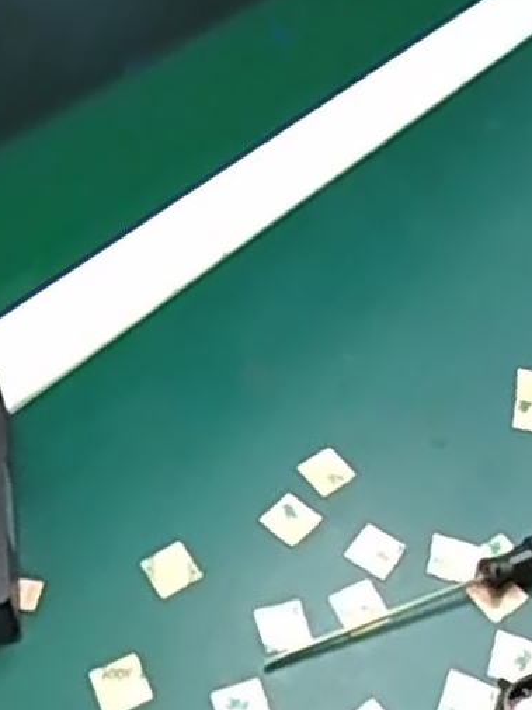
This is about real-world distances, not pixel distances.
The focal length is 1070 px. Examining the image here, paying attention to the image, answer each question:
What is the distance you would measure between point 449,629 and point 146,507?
0.107 m

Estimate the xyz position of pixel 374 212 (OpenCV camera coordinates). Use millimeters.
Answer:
(48, -64, 473)

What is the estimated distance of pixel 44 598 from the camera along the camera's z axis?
350 mm

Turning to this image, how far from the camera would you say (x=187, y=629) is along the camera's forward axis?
34.4 centimetres

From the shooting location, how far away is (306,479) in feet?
1.252

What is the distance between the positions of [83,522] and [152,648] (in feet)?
0.169

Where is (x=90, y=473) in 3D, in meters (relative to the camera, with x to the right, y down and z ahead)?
(-0.061, 0.041, 0.379)

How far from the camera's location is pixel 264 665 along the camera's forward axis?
337mm

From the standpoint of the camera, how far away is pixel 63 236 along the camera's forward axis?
62.7cm

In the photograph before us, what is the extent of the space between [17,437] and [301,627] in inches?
4.80

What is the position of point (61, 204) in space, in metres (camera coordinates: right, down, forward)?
(-0.119, -0.088, 0.617)

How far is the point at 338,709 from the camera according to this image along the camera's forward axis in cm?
32.8

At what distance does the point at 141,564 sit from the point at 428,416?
4.73 inches

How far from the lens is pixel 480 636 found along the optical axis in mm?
345

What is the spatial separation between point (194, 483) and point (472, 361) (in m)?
0.120

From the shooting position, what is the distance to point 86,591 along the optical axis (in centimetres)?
35.2

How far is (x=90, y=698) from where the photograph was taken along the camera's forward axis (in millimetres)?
329
